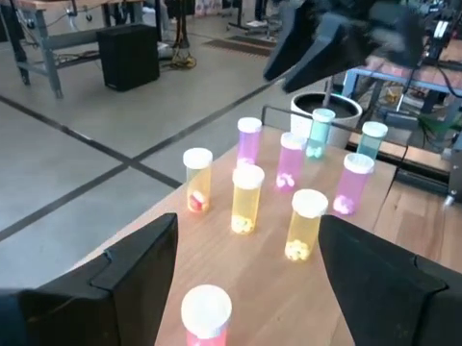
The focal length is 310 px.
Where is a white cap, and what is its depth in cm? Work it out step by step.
Location: (206, 303)
Opposite edges: (181, 311), (231, 311)
Apparent size = 231 - 181 = 50 px
Physical size ≈ 2.6 cm
Distance from the camera = focal length · physical size / apparent size = 310 · 2.6 / 50 = 16.1 cm
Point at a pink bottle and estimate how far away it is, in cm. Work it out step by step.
Location: (357, 171)
Opposite edges: (339, 181), (364, 187)
Apparent size = √((364 - 339)² + (187 - 181)²) = 26 px
Physical size ≈ 2.4 cm
Distance from the camera = focal length · physical size / apparent size = 310 · 2.4 / 26 = 28.6 cm
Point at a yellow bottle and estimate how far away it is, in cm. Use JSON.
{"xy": [311, 202], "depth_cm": 24.2}
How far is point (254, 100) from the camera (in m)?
3.237
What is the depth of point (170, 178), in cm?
203.6
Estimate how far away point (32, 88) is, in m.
3.203
